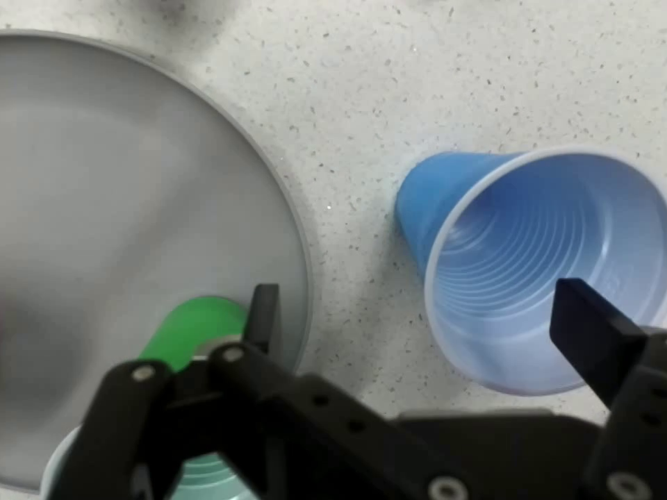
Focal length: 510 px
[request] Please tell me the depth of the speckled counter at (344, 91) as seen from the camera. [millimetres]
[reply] 262 millimetres.
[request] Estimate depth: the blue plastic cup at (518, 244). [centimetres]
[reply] 25.8 centimetres.
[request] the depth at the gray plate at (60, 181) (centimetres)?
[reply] 25.9 centimetres.
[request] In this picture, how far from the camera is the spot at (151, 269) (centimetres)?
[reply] 27.9 centimetres.
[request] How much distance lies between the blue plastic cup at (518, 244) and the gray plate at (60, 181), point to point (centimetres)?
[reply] 23.7 centimetres.
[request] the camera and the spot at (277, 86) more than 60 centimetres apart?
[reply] No.
